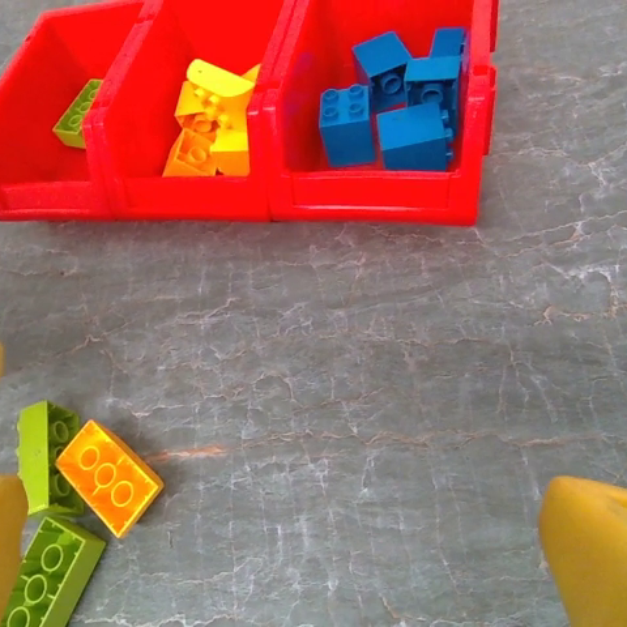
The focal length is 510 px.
Q: Do you think the orange brick at (109, 477) is narrow enough for the gripper fingers if they open to 7 cm?
(A) No (B) Yes
A: B
Q: How do I get the red tray at (370, 196) to the location of the orange brick at (109, 477)? Answer in camera directions: left/right, up/down, forward/back.
(A) 14.4 cm right / 15.6 cm down / 1.1 cm back (B) 14.4 cm right / 15.6 cm up / 1.1 cm back (C) 14.4 cm left / 15.6 cm up / 1.1 cm back (D) 14.4 cm left / 15.6 cm down / 1.1 cm back
A: D
